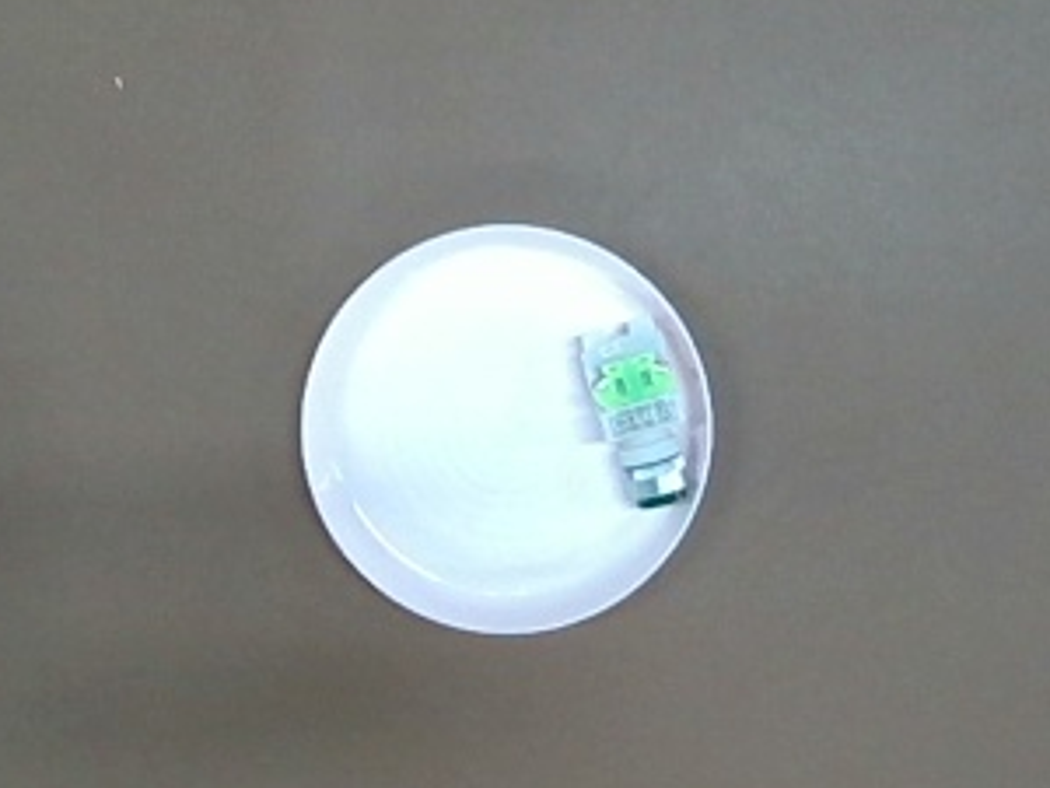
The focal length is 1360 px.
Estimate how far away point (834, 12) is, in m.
0.600
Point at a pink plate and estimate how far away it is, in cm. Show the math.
Pixel: (460, 450)
Opposite edges: (302, 430), (712, 430)
Apparent size = 712 - 302 = 410 px
True size ≈ 18.4 cm
Distance from the camera = focal length × true size / apparent size = 1360 × 18.4 / 410 = 61.0 cm
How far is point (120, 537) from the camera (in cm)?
63.0
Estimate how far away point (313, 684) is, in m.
0.638
